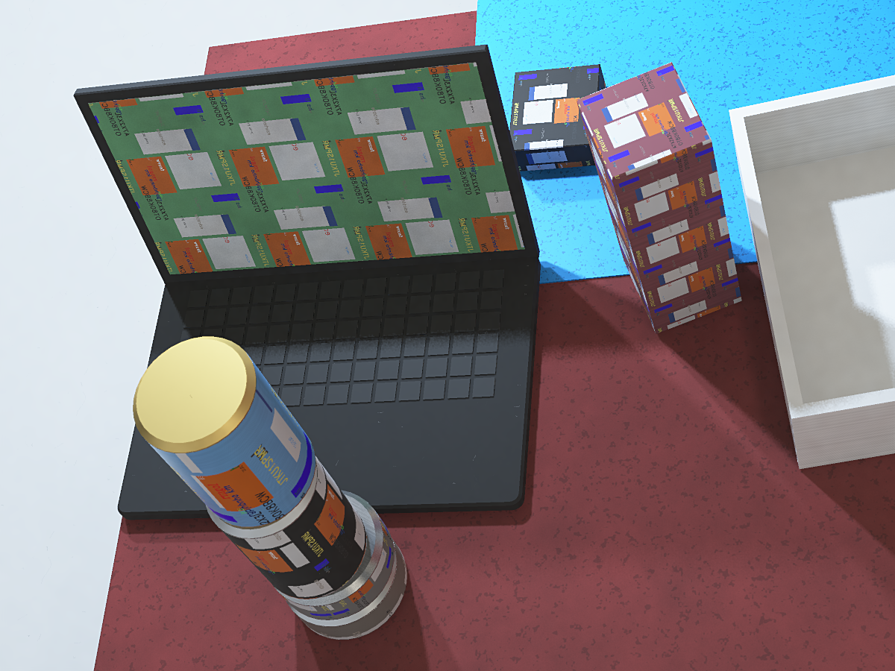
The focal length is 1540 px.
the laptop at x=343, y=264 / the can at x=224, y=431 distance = 40 centimetres
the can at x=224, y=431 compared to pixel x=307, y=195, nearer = The can at x=224, y=431
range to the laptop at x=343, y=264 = 122 centimetres
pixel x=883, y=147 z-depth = 116 centimetres
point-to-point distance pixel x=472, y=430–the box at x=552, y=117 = 27 centimetres
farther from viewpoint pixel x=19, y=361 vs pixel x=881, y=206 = Pixel x=19, y=361
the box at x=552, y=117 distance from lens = 123 centimetres
